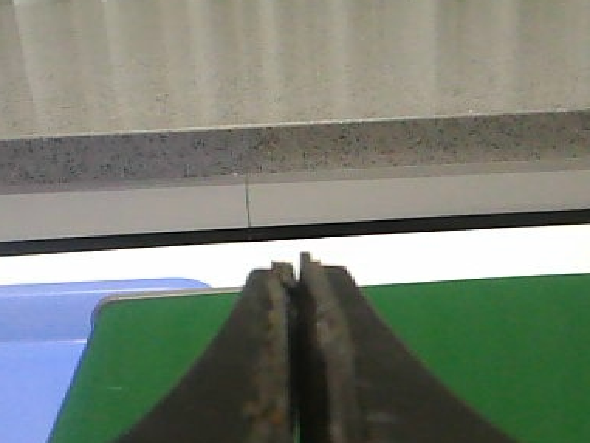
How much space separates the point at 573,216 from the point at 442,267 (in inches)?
5.33

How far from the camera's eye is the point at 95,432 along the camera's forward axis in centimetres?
31.1

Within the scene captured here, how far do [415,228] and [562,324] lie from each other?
0.251m

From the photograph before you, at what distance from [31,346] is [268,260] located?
17.4 centimetres

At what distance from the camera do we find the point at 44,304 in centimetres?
47.6

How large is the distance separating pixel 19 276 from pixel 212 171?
0.160 metres

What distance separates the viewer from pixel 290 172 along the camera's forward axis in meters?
0.572

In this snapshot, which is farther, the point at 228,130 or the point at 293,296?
the point at 228,130

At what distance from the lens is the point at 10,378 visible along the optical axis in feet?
1.477

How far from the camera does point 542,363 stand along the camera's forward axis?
0.334 m

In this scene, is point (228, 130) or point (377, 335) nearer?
point (377, 335)

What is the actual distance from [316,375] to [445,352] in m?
0.261

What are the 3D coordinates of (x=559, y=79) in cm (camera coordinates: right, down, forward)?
(21.8, -11.6, 61.9)

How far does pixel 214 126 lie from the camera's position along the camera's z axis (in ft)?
1.830

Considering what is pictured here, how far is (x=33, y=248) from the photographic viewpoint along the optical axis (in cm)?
60.3

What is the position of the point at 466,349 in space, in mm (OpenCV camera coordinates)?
(76, 56, 344)

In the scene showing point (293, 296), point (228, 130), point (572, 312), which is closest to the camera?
point (293, 296)

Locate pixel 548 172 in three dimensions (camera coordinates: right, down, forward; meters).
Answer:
(0.195, -0.038, 0.585)

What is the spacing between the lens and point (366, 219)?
0.603 meters

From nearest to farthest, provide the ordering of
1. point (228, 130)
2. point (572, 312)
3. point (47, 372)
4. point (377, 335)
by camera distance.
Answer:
point (377, 335) → point (572, 312) → point (47, 372) → point (228, 130)

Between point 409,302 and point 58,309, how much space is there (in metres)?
0.225

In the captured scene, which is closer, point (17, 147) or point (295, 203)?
point (17, 147)

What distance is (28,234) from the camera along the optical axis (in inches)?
23.58
